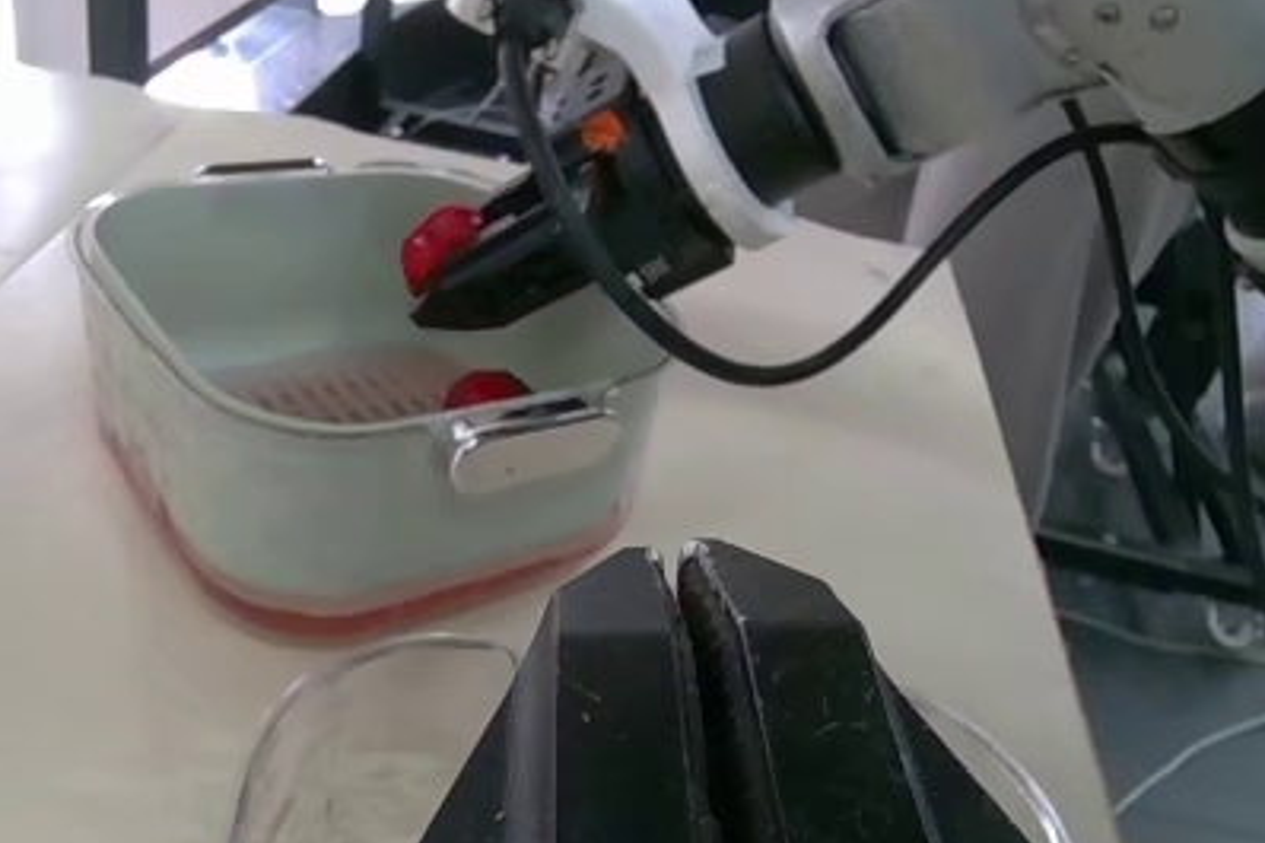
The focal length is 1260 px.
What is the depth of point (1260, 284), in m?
0.321
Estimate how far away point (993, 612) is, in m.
0.402
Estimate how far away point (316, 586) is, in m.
0.323
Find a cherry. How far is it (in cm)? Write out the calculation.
Position in the image: (446, 230)
Edges: (405, 273), (472, 210)
Size in the image = √((472 - 405)² + (273 - 210)²) = 92 px
Physical size ≈ 2.7 cm
Distance from the camera = focal length · physical size / size in the image = 1260 · 2.7 / 92 = 37.0 cm
